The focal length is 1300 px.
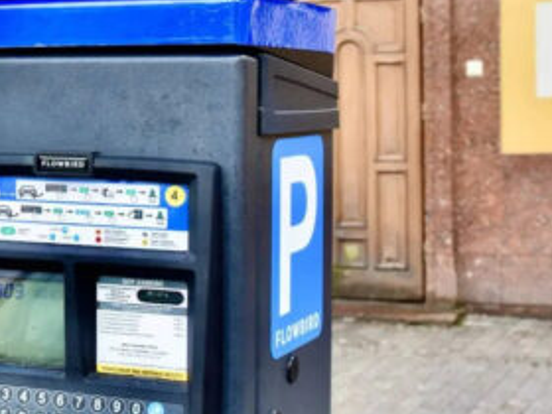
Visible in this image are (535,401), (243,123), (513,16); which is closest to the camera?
(243,123)

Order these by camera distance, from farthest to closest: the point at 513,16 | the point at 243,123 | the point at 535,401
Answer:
the point at 513,16 → the point at 535,401 → the point at 243,123

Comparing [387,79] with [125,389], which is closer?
[125,389]

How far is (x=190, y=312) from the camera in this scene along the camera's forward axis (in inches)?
93.6

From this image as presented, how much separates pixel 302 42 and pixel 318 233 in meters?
0.43

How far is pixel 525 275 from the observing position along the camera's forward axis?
8.78 m

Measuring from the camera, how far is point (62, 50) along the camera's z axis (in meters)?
2.45

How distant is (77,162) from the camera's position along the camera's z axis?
7.92 feet

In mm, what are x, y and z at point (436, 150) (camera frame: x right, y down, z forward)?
(1056, -379, 8865)

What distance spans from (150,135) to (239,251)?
27 cm

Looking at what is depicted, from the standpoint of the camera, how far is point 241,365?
7.87 feet

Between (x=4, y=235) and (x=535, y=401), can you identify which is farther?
(x=535, y=401)

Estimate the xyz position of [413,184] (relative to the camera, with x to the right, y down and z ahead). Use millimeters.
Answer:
(920, -159, 9064)

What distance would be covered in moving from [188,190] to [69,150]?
0.25 metres

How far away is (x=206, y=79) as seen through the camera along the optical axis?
2.35 metres

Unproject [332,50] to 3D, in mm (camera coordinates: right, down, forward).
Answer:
(123, -348, 2910)

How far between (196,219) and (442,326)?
21.2 feet

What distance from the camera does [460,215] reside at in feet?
29.1

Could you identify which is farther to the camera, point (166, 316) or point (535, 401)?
point (535, 401)

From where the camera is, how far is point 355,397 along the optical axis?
6897mm

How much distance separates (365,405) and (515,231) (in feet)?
8.10

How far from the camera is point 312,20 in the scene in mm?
2711

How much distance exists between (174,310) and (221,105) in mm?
388
